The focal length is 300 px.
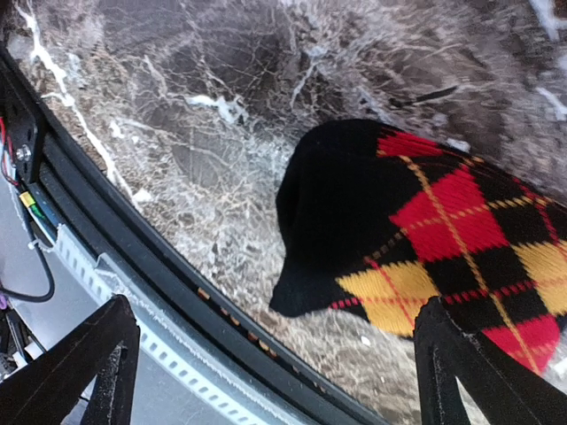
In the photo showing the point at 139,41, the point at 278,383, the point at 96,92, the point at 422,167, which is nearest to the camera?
the point at 422,167

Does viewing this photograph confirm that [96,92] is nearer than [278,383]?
Yes

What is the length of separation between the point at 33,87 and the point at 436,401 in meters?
0.30

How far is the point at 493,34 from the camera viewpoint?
7.5 centimetres

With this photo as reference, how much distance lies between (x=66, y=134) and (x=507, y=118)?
244 millimetres

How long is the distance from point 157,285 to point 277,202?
0.12 m

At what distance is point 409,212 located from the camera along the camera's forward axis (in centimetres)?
9.7

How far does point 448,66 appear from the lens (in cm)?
8.7

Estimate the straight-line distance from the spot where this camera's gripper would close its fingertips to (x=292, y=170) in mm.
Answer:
57

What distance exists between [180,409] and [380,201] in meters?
0.29

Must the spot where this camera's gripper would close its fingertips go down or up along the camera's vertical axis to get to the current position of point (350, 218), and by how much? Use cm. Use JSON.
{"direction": "up", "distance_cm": 2.8}

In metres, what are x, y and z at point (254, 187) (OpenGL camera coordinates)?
(-0.009, 0.011, -0.133)

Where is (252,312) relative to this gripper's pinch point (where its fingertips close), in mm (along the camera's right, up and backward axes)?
(-14, -26, -84)

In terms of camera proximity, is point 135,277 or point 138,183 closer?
point 138,183

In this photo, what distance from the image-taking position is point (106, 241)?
0.19 m

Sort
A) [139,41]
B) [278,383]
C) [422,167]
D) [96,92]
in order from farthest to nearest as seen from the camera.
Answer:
[278,383], [96,92], [139,41], [422,167]

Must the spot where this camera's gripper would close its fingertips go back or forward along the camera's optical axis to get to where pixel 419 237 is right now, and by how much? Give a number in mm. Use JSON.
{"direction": "forward", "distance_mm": 20}

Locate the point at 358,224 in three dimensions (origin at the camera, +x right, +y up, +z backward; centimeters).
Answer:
(3.0, -0.4, -10.6)

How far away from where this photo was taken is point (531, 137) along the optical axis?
83 millimetres

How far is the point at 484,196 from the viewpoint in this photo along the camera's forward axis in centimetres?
8.7

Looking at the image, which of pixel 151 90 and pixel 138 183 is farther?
pixel 138 183

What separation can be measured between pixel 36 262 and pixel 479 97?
0.39 meters

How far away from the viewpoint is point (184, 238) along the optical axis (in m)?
0.16

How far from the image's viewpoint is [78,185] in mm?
183

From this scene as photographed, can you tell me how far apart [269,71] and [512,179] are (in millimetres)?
103

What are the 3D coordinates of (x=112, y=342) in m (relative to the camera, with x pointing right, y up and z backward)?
(-0.042, -0.033, -0.066)

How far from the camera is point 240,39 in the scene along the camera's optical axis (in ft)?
0.36
